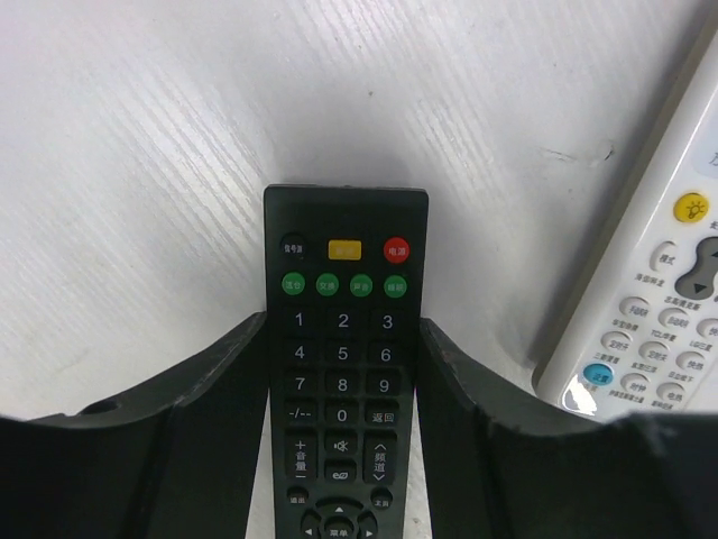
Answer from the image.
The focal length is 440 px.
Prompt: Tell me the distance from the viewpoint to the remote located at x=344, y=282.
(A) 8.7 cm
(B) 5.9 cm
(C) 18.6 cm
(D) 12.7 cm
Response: D

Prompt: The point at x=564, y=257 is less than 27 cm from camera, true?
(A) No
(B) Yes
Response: B

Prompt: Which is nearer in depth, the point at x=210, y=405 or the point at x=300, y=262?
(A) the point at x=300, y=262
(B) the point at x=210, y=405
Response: B

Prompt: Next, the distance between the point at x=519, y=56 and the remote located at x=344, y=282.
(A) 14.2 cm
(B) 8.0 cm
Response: B

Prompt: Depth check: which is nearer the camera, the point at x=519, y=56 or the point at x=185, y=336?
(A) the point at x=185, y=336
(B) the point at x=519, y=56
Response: B

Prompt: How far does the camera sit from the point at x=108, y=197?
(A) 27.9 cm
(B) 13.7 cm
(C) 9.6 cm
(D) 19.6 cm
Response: B

